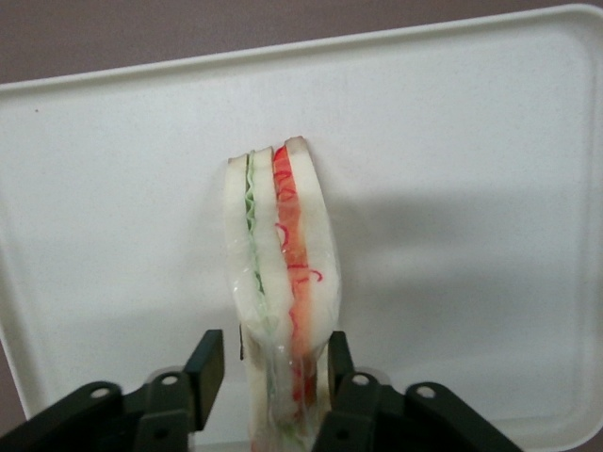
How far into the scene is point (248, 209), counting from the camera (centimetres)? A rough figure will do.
Around 18 cm
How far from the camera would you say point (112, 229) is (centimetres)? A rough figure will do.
Around 22 cm
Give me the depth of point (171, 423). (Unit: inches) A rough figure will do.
Around 3 in
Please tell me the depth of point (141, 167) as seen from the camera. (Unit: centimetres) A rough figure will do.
Around 22 cm
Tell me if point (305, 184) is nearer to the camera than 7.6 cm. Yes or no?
No
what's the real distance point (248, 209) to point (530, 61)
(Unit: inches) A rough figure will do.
Around 7 in
